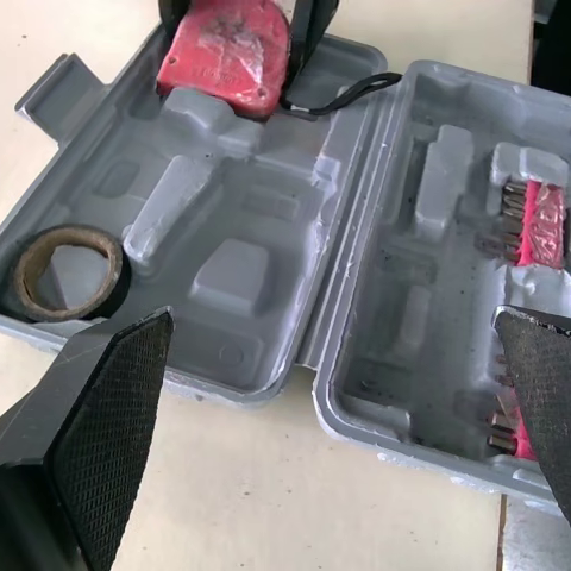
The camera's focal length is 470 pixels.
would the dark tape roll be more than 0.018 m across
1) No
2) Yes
2
